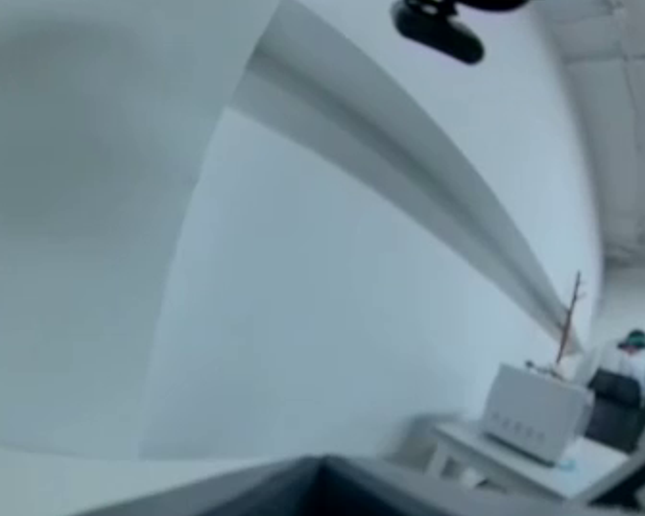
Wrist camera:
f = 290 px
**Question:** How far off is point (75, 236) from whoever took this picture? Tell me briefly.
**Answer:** Close to 0.244 m.

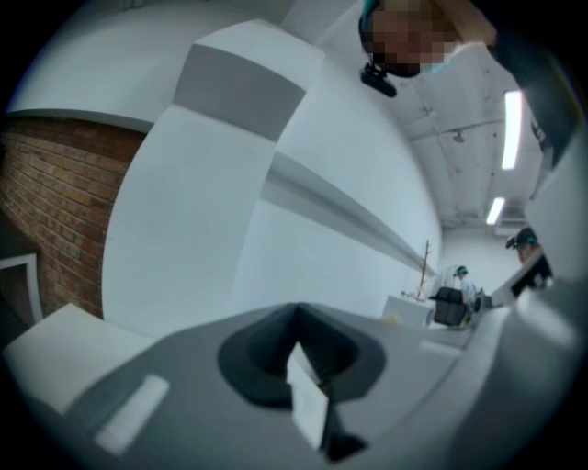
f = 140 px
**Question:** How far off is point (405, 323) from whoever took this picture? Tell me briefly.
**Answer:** Close to 0.624 m.

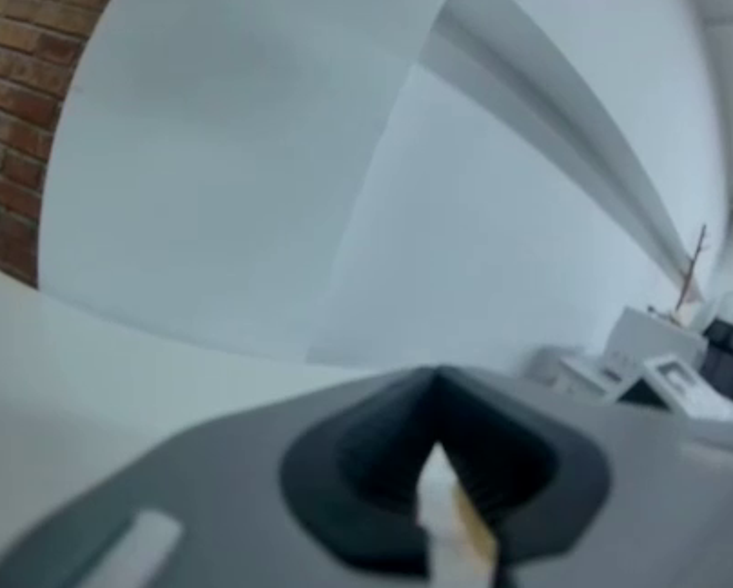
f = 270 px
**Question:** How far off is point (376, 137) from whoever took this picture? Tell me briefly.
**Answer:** Close to 0.310 m.

